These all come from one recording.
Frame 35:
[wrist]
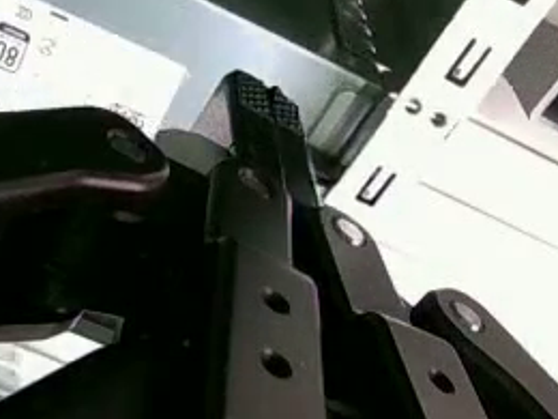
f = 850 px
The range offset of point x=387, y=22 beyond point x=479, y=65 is 6 cm.
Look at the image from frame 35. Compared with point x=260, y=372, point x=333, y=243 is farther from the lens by 4 cm.
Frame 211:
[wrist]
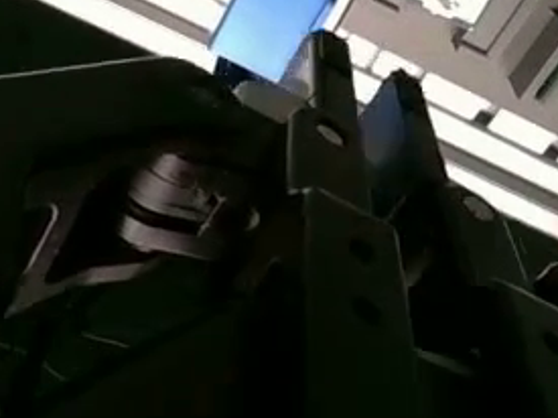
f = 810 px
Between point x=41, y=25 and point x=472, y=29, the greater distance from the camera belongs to point x=41, y=25.
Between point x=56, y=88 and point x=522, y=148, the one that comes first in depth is point x=56, y=88.
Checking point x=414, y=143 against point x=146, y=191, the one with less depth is point x=146, y=191.
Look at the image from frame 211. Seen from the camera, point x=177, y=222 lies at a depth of 11 cm.
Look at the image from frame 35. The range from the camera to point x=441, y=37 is 19 cm.
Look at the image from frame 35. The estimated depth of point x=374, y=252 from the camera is 13 cm.
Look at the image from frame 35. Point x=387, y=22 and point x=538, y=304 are 26 cm apart.
